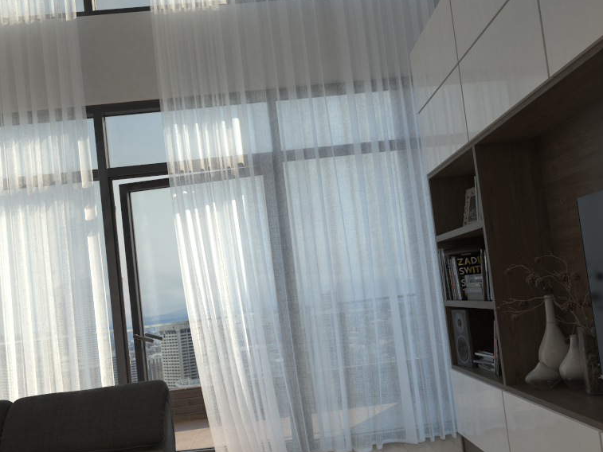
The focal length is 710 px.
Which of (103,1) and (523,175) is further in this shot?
(103,1)

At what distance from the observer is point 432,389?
15.3ft

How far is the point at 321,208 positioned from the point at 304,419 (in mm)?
1396

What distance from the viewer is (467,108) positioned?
3322 mm

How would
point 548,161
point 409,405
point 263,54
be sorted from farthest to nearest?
1. point 263,54
2. point 409,405
3. point 548,161

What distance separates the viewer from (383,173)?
479cm

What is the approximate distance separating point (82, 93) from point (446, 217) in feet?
8.17

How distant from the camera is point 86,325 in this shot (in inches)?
177

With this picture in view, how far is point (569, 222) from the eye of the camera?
3.09 meters

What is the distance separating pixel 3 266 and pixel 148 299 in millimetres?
959

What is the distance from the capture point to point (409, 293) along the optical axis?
474cm

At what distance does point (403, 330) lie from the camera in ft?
15.2

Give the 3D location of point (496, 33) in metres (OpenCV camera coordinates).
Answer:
(0.79, -0.78, 2.83)

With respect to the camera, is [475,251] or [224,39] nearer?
[475,251]

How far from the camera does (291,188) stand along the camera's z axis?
475cm

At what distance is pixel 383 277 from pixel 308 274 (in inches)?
19.5

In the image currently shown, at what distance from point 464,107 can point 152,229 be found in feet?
8.39

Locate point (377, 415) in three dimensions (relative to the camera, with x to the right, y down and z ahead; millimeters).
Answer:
(491, 1220, 4500)

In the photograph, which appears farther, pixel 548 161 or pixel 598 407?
pixel 548 161

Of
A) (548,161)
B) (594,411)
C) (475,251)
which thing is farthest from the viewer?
(475,251)

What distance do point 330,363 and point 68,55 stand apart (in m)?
2.68

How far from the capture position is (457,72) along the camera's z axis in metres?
3.43

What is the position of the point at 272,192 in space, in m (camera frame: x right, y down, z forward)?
(-0.19, -0.22, 4.64)
